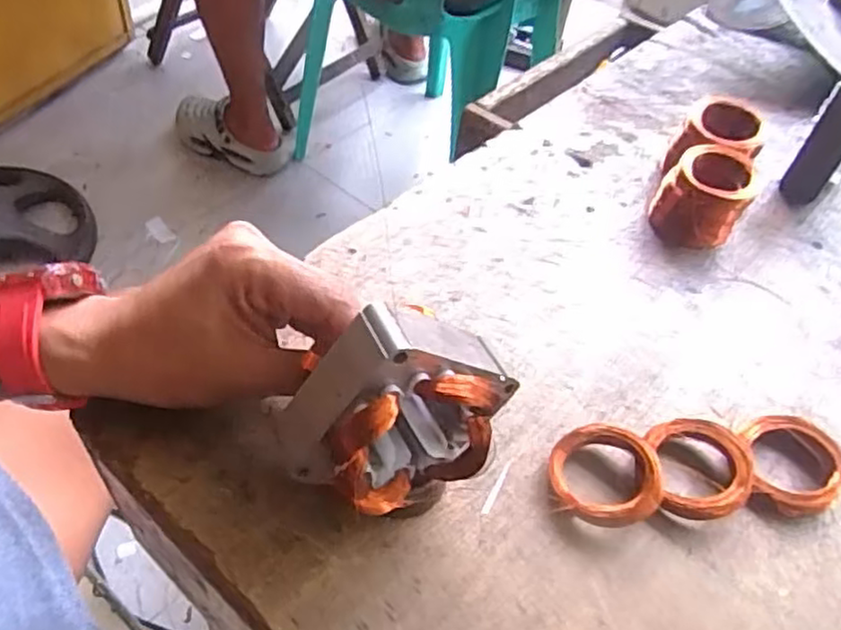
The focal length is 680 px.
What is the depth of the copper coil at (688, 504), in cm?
32.6
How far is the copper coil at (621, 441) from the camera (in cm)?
31.8
